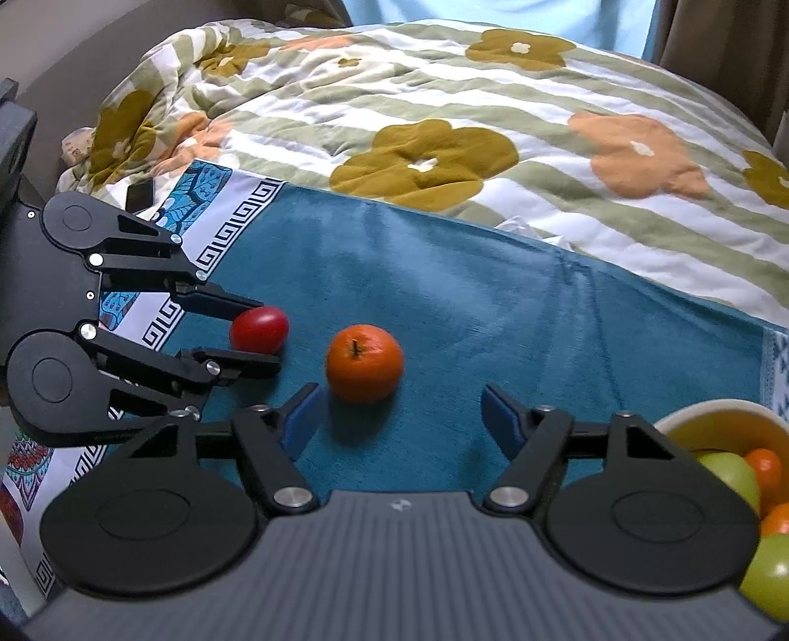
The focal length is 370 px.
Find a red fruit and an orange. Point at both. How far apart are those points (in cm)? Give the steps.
Red fruit: at (259, 329), depth ≈ 19.1 cm
Orange: at (363, 362), depth ≈ 16.9 cm
Difference across the image ≈ 6.1 cm
Depth difference = 19.1 − 16.9 = 2.2 cm
Straight-line distance = √(difference across the image² + depth difference²) = √(6.1² + 2.2²) = 6.5 cm
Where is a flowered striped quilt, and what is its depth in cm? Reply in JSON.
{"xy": [444, 123], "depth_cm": 60.7}
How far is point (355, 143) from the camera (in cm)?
63.8
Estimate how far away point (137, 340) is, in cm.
22.7
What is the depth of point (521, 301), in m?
0.20
